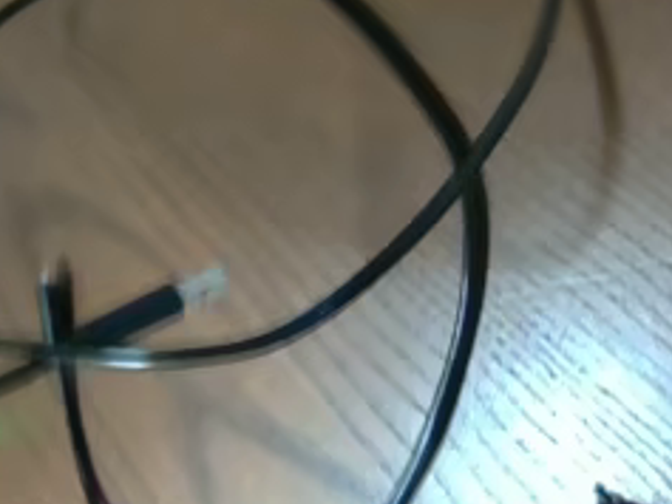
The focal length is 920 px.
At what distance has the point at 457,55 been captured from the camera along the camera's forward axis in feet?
0.790

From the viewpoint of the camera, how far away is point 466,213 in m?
0.242

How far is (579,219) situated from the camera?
22.3 cm

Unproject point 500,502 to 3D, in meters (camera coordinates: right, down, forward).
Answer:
(0.043, 0.065, 0.239)

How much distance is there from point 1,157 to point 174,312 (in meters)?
0.116

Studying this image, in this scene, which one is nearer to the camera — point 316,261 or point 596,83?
point 596,83

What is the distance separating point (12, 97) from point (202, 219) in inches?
4.55

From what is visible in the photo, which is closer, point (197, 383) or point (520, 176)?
point (520, 176)

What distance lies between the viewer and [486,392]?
0.788ft

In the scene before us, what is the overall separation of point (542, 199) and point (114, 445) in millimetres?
189

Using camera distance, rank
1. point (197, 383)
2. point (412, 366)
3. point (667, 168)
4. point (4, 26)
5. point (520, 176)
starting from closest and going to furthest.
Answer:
point (667, 168) < point (520, 176) < point (412, 366) < point (197, 383) < point (4, 26)

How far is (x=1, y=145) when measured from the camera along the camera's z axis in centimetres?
37.0

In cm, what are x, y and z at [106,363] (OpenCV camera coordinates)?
(-8.4, 4.1, 33.5)

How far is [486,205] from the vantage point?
0.238m

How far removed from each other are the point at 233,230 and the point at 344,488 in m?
0.087

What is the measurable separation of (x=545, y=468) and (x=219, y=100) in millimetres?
150

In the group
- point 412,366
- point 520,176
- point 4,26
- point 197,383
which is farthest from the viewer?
point 4,26

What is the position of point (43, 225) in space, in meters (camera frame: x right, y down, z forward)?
(-0.113, -0.010, 0.355)

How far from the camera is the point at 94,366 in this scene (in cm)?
33.9

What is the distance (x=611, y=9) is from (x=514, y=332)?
8.1 centimetres

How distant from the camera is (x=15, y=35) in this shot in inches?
14.18

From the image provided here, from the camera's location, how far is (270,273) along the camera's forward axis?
284mm
